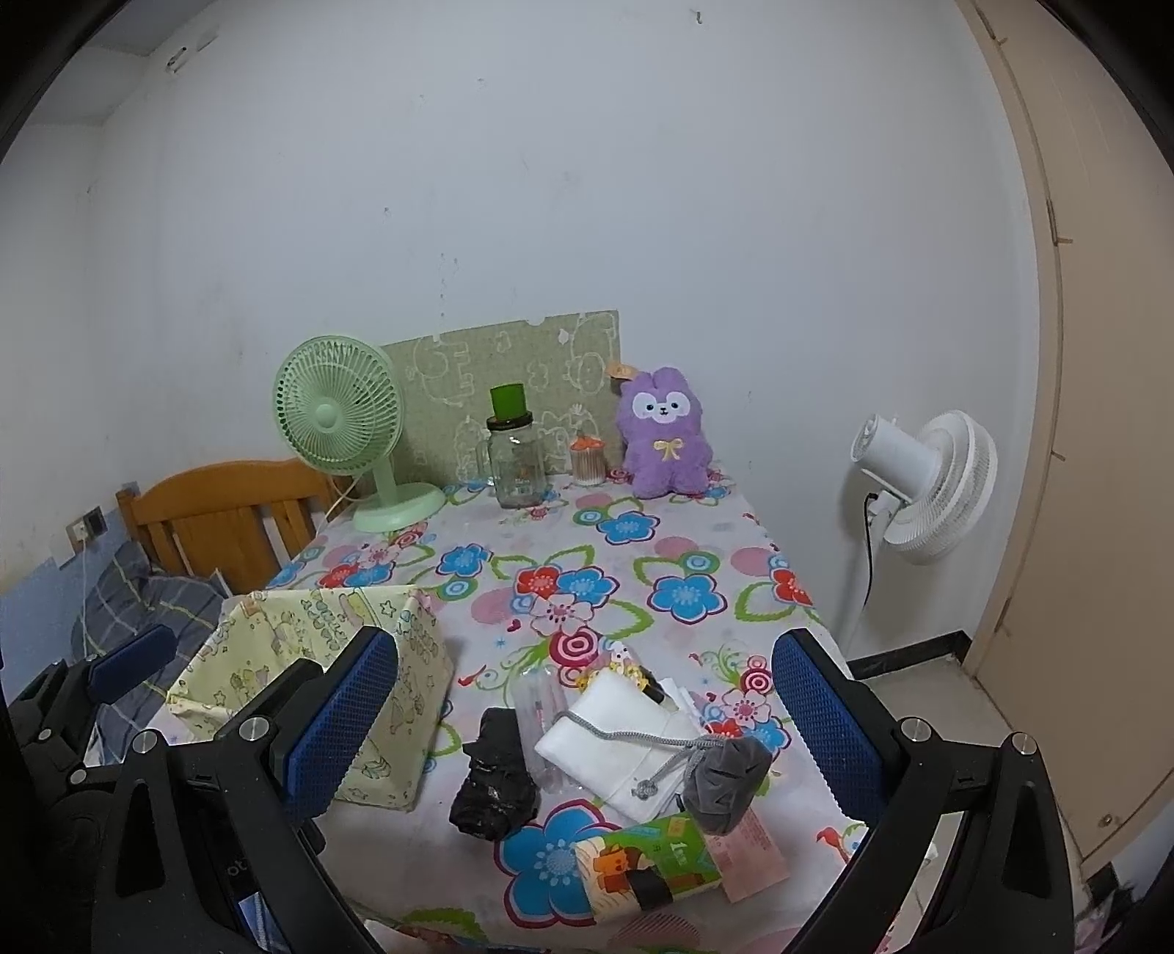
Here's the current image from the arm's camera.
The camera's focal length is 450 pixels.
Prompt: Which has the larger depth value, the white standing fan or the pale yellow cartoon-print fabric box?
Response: the white standing fan

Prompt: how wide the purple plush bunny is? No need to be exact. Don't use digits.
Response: thirteen centimetres

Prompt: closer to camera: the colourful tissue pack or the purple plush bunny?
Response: the colourful tissue pack

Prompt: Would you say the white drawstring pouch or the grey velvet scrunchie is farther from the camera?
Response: the white drawstring pouch

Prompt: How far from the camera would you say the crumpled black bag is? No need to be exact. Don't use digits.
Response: twenty-four centimetres

